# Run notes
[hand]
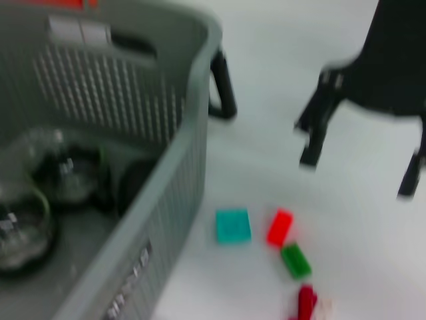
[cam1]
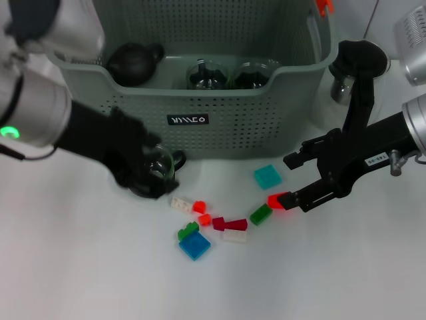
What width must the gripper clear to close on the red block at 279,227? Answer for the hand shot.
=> 1.6 cm
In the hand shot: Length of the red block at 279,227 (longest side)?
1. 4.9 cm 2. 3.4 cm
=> 2
